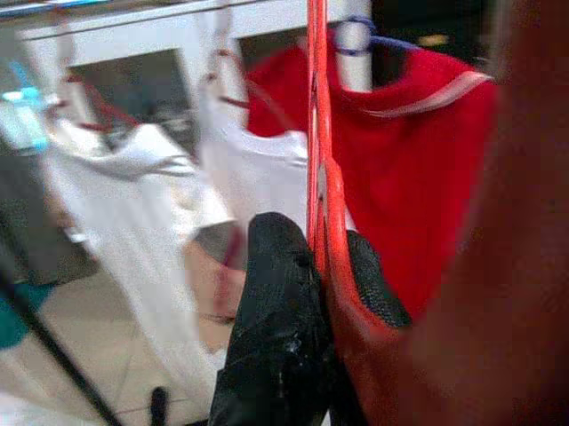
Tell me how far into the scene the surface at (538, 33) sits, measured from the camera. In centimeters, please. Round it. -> 6
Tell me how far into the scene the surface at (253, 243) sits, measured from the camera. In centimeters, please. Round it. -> 9
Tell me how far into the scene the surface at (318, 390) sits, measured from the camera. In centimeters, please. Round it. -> 7
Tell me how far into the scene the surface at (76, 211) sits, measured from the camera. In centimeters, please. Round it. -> 54
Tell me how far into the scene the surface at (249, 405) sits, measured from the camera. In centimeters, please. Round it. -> 6
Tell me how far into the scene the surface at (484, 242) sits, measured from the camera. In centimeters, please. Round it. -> 6
